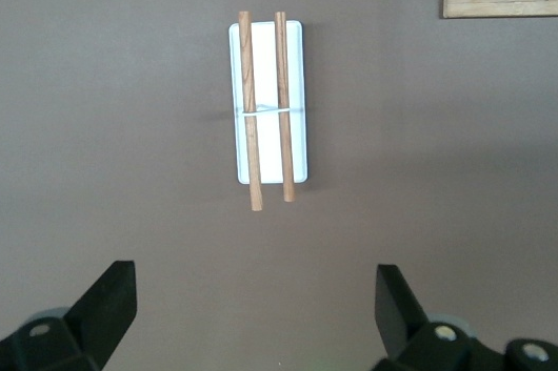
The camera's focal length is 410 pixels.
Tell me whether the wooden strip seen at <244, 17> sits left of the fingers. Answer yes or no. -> Yes
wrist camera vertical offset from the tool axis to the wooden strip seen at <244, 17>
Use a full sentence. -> Aligning the fingers with the wooden strip seen at <244, 17>, as seen in the wrist camera, takes a vertical move of 16.8 centimeters up.
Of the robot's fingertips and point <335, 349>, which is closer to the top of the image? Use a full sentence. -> The robot's fingertips are nearer the top of the image than point <335, 349>.
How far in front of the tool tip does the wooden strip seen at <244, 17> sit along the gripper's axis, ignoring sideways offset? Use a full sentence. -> The remaining forward travel before the fingers are even with the wooden strip seen at <244, 17> is 32.0 centimeters.
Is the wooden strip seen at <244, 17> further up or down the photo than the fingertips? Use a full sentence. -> In the photo, the wooden strip seen at <244, 17> appears further up.
